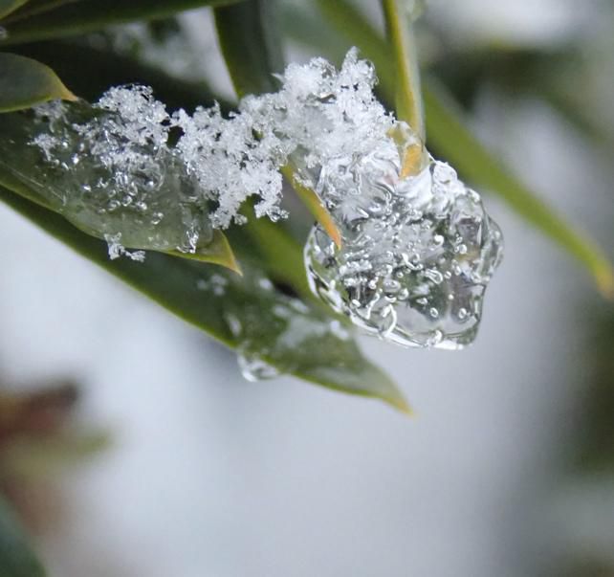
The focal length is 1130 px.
Estimate the distance from the camera to the clump of snow @ (216, 144). Use mm. Roughly is fine. 88 millimeters
Estimate depth: the spot at pixel (408, 109). Use mm. Roughly is fine. 85 millimeters
Quick one: depth of the spot at pixel (433, 289)? Use mm. Roughly is fine. 93 millimeters
